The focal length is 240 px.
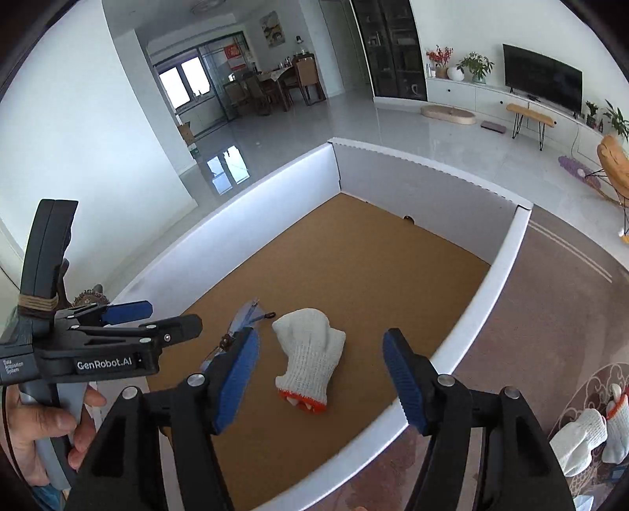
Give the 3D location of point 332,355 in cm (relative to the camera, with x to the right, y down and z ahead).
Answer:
(1.2, 7.6, 20.8)

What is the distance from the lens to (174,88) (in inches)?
121.13

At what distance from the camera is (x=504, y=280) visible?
0.13m

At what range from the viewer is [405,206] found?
305mm

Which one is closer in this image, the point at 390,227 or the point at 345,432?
the point at 345,432

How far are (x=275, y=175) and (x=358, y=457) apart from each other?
0.31m

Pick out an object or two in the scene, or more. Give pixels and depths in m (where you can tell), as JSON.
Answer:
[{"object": "patterned rug", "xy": [550, 314]}, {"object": "glasses", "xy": [246, 318]}, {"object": "brown cardboard floor", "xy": [452, 275], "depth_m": 0.249}, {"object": "dining table", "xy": [275, 75], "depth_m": 2.757}]

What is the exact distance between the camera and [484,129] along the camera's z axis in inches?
63.58

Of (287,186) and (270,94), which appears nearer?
(287,186)

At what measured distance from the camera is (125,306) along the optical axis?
16.3cm

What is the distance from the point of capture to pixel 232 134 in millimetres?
3165

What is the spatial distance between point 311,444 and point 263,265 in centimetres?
23.7

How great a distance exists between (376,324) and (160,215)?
6.136ft

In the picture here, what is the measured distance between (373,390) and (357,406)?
2.1cm

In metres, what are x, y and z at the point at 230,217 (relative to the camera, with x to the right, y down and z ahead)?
(-0.113, -0.068, 0.289)

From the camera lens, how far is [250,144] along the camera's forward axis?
250.0 cm

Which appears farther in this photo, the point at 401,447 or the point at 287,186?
the point at 287,186

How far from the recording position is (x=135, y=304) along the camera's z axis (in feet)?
0.57
